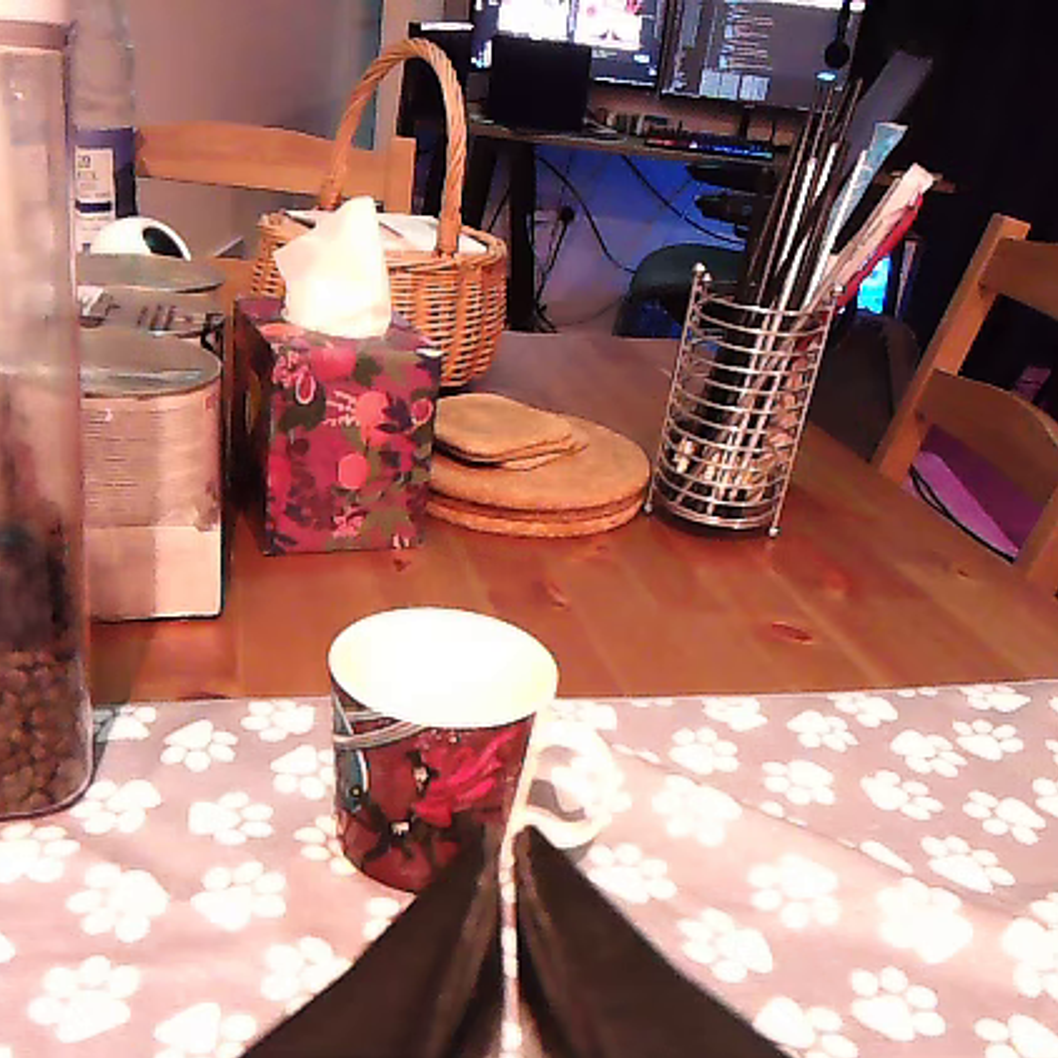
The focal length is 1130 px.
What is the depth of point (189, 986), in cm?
35.8
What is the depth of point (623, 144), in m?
3.343
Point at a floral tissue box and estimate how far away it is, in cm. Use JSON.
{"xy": [332, 412], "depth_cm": 61.9}
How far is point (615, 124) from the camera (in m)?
3.643
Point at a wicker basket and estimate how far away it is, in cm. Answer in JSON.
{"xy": [447, 289], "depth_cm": 83.2}
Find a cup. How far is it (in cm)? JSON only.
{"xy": [442, 690], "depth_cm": 44.7}
